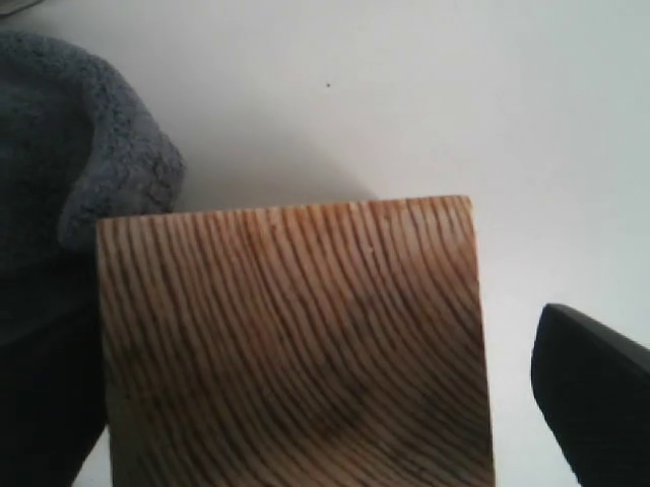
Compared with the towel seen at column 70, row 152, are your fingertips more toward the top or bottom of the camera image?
bottom
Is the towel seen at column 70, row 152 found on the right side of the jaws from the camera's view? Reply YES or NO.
NO
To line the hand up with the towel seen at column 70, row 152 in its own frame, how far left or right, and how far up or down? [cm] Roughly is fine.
8 to the left, 4 up
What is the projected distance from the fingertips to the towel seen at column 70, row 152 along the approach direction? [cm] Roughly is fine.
5
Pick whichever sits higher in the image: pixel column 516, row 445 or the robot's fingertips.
the robot's fingertips
